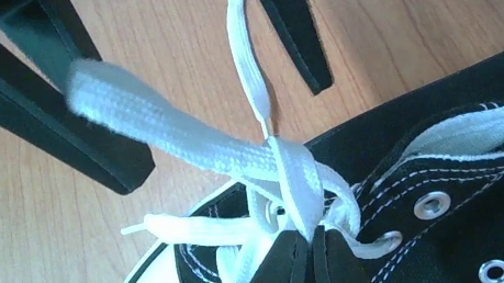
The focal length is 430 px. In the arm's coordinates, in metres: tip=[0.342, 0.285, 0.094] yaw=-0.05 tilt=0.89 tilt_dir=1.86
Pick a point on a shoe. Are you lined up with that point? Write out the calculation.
Shoe: pixel (491, 171)
Going straight down, the gripper lands at: (309, 252)
Gap right in the image ~ 0.039 m
Gap up in the image ~ 0.021 m
Image right, in the arm's axes = (cos(yaw), sin(yaw)) = (cos(-0.05), sin(-0.05)) = (0.999, -0.050)
Image up, in the arm's axes = (-sin(yaw), cos(yaw)) = (0.050, 0.999)
Move = gap right * image right + gap up * image up = 0.039 * (0.999, -0.050) + 0.021 * (0.050, 0.999) = (0.040, 0.019) m
New position = tip + move = (0.342, 0.285) + (0.040, 0.019) = (0.382, 0.304) m
Length of the move = sqrt(0.040**2 + 0.019**2) = 0.044 m
Lined up (within 0.02 m)? 0.044 >= 0.02, so no
